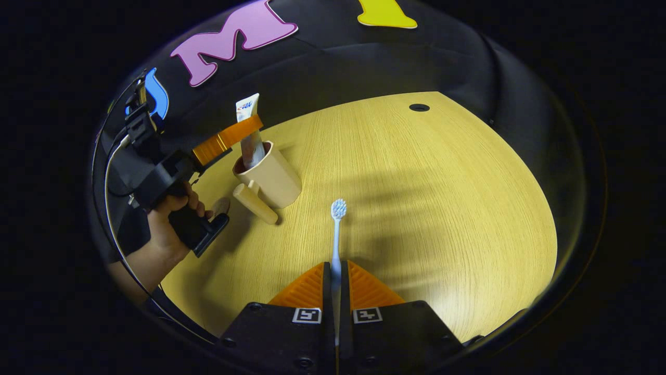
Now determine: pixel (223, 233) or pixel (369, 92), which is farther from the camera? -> pixel (369, 92)
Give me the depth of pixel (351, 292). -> approximately 9.1 centimeters
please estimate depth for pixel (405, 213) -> approximately 20.0 centimeters
